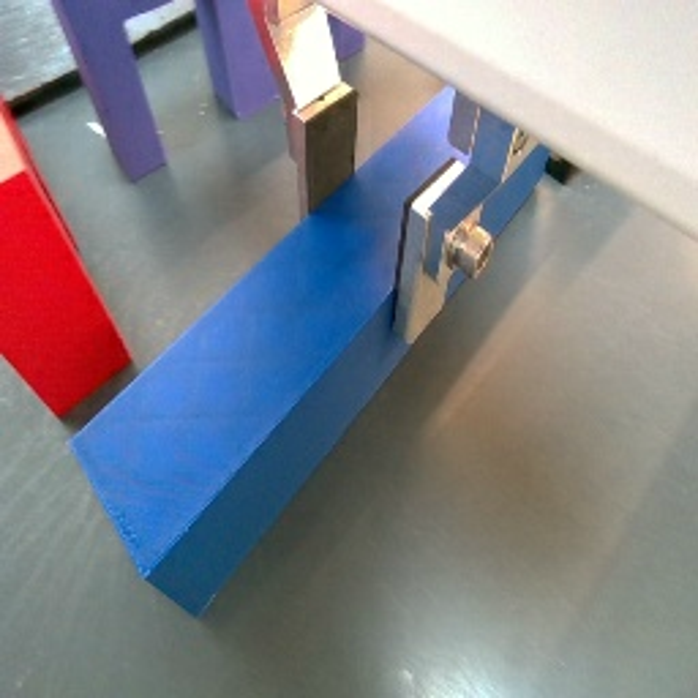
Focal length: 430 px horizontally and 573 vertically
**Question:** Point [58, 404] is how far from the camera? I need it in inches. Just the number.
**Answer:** 6.0

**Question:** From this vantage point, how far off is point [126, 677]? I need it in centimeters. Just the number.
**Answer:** 11.7

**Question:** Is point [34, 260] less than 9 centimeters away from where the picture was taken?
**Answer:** nope

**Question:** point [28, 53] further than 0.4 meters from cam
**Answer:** nope

